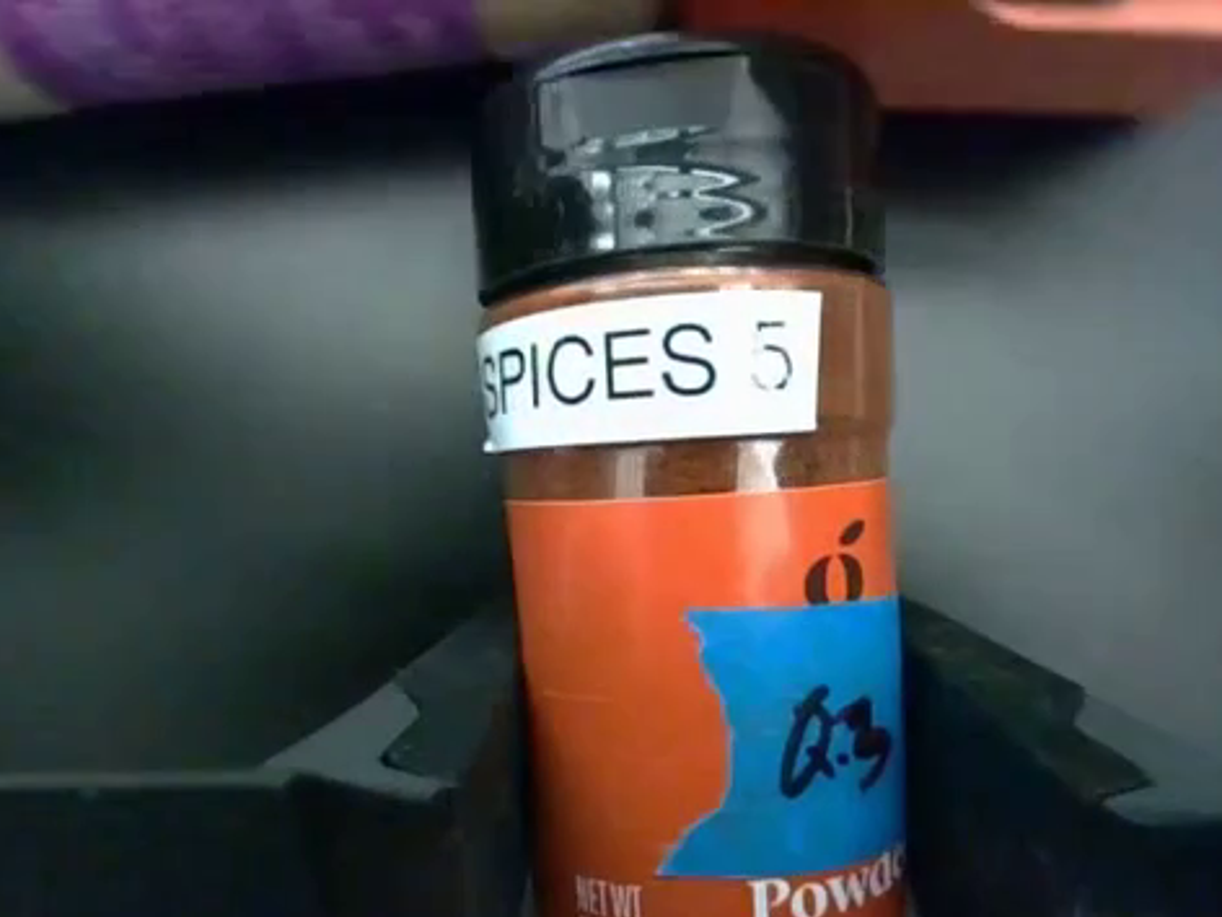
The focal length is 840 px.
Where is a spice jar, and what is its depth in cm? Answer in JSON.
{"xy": [679, 493], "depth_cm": 7.0}
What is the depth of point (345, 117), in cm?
11.9
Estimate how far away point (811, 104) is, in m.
0.07
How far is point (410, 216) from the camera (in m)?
0.12
